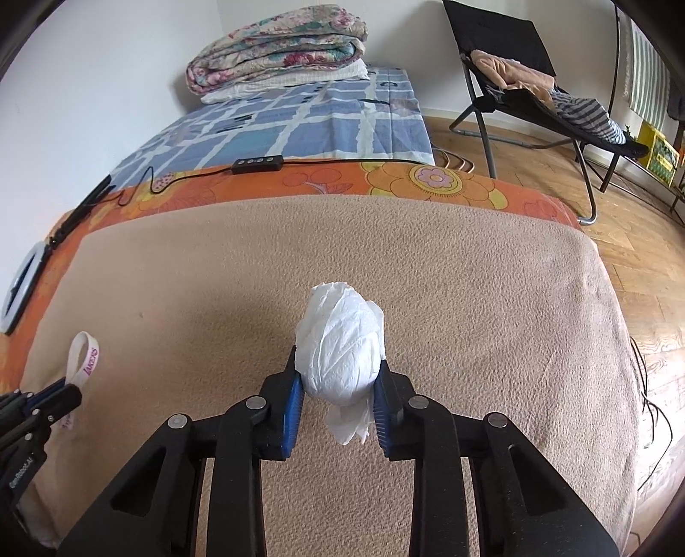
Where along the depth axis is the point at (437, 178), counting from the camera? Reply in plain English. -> The picture puts the point at (437, 178) at a depth of 25.7 centimetres.
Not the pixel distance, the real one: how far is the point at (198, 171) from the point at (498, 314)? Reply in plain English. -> Straight-line distance, the point at (198, 171) to the point at (498, 314): 39.1 centimetres.
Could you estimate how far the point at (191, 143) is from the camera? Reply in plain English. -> The camera's distance to the point at (191, 143) comes out to 48.8 centimetres.
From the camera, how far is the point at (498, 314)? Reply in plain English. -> From where the picture was taken, the point at (498, 314) is about 14.2 centimetres away.
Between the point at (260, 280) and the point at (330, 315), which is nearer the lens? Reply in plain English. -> Between the point at (330, 315) and the point at (260, 280), the lens is nearest to the point at (330, 315).
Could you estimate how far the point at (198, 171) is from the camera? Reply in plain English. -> The camera sees the point at (198, 171) at a depth of 31.6 centimetres.
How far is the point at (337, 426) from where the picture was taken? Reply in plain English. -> Seen from the camera, the point at (337, 426) lies at a depth of 10.3 centimetres.
